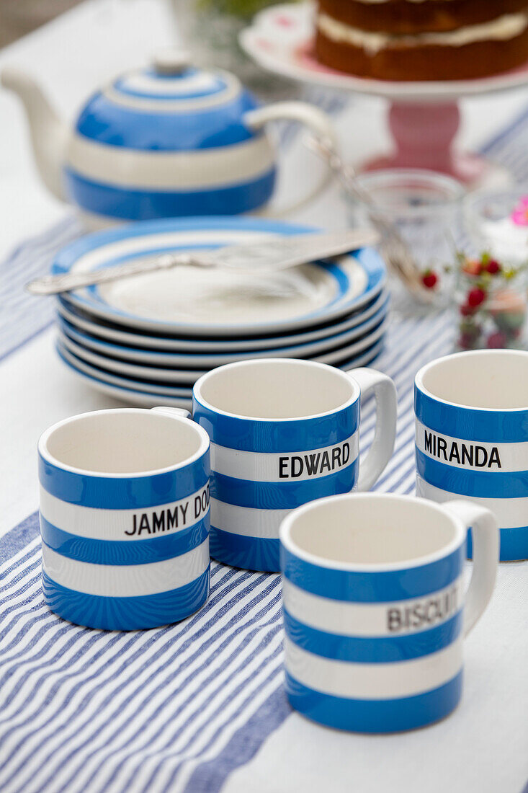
<question>How wide is the striped mug located at (380, 608) from the gripper's point of view in inches? Roughly is fine. Write numbers in words.</question>
<answer>three inches</answer>
<question>Which one is closer up, the glass jar located at (417, 222) or the striped mug located at (380, 608)?</question>
<answer>the striped mug</answer>
<question>Compute the real length of the blue striped plate located at (215, 286). I need it in inches. Roughly is fine. Write numbers in words.</question>
<answer>seven inches</answer>
<question>How wide is the glass jar located at (417, 222) where the fingers would close on it in inches? Roughly is fine. Write numbers in words.</question>
<answer>three inches</answer>
<question>Does the mug with name edward located at (284, 445) fit in 6 inches of space side to side? Answer yes or no.</question>
<answer>yes</answer>
